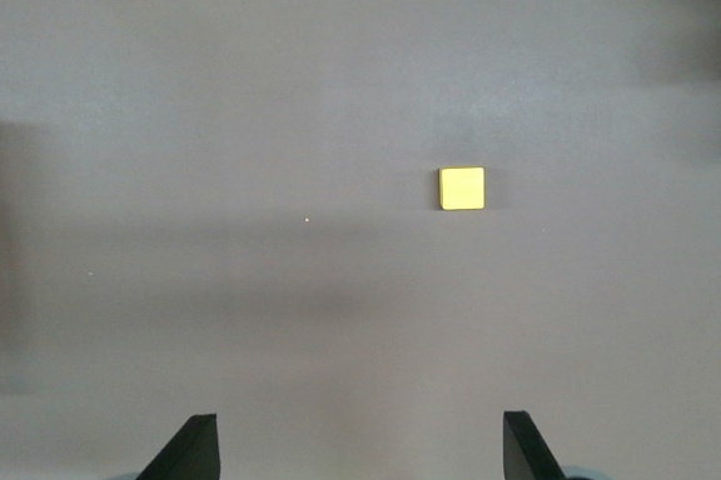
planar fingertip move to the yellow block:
9.6 centimeters to the right / 7.8 centimeters up
